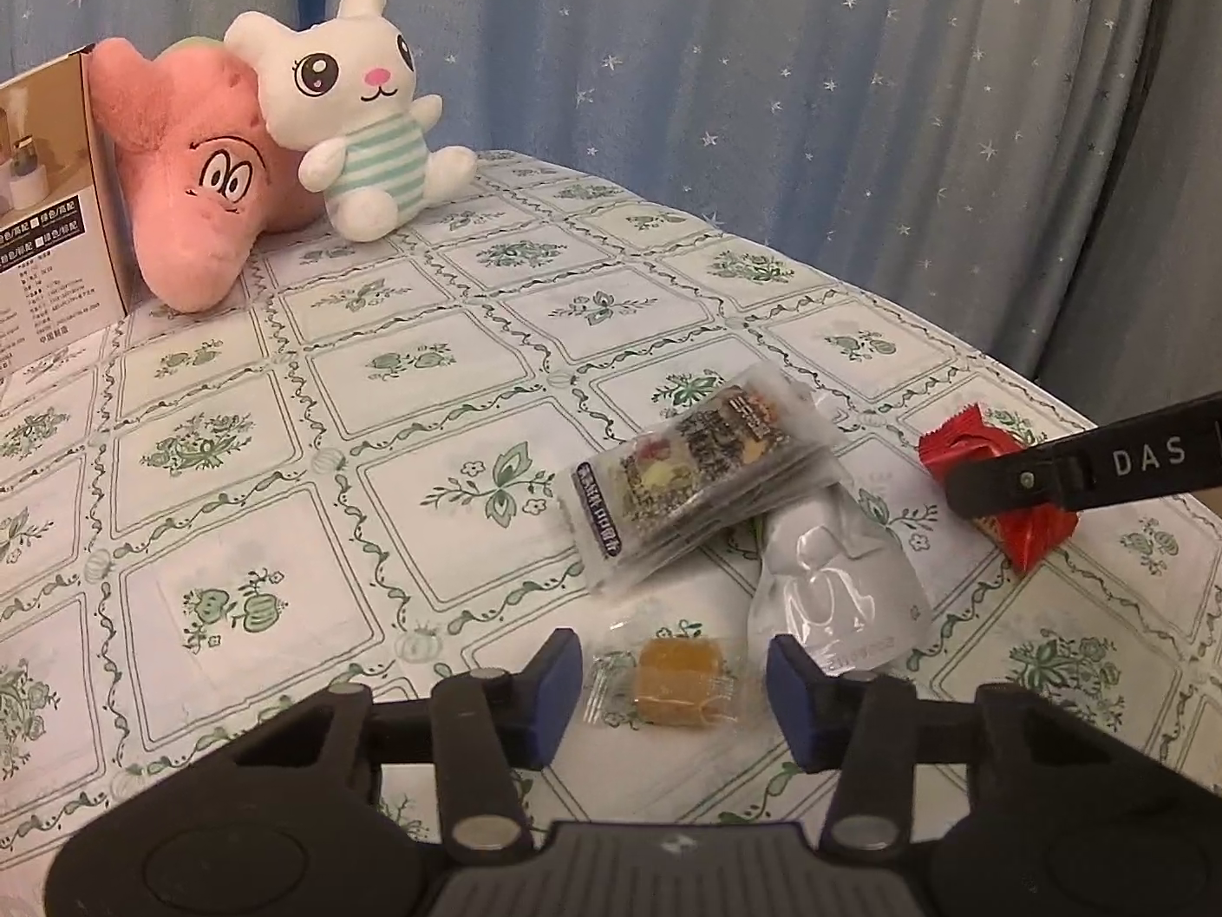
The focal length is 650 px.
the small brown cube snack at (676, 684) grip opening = 2.4 cm
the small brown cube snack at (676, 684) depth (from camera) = 15.8 cm
